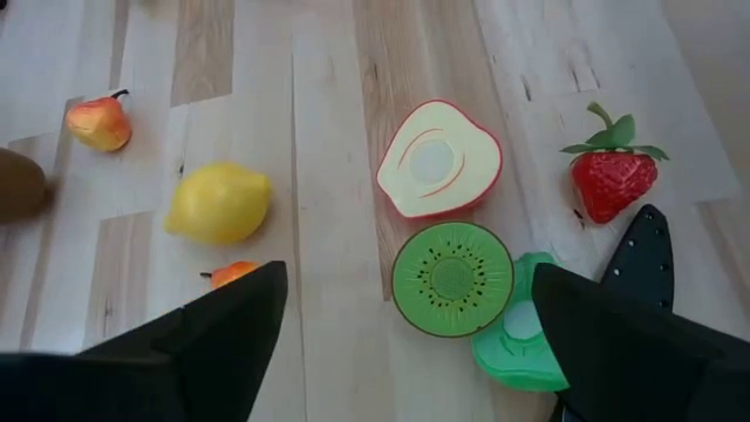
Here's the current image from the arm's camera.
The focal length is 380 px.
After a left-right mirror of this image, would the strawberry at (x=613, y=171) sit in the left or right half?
left
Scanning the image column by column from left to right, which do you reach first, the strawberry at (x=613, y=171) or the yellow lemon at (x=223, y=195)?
the yellow lemon
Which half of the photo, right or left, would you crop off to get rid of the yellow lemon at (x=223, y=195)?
left
